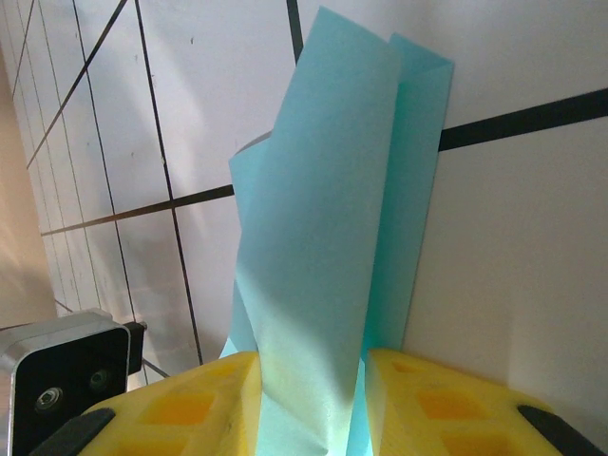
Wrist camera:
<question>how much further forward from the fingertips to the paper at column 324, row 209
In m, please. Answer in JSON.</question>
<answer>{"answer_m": 0.008}</answer>
